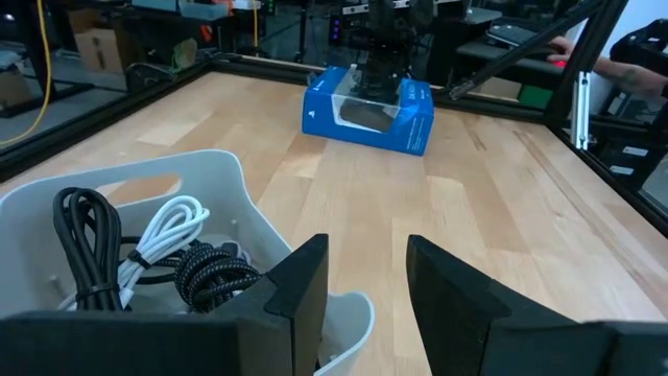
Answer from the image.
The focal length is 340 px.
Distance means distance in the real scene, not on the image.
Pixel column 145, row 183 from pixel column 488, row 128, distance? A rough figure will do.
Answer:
Approximately 60 cm.
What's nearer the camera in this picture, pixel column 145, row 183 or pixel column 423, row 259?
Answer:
Pixel column 423, row 259.
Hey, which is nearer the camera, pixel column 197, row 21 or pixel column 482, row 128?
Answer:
Pixel column 482, row 128.
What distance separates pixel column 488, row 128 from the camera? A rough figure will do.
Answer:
Approximately 66 cm.
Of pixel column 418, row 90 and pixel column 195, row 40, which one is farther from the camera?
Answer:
Pixel column 195, row 40.
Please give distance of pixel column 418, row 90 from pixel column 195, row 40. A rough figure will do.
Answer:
Approximately 316 cm.
